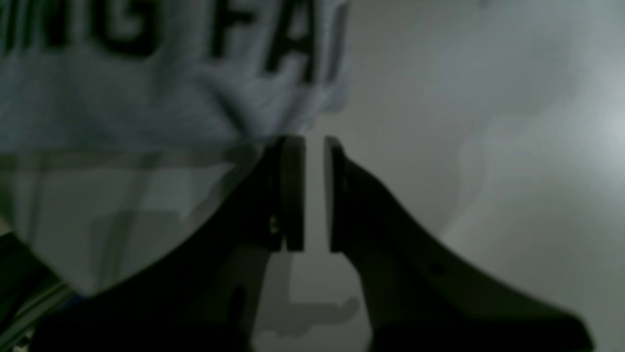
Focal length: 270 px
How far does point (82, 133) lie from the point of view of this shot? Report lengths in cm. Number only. 13.1
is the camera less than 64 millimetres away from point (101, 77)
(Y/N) N
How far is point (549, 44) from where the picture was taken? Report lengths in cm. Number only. 12.4
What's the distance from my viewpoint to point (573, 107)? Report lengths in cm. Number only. 12.9
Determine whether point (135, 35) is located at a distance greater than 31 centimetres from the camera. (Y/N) N
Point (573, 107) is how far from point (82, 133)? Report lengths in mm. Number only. 241
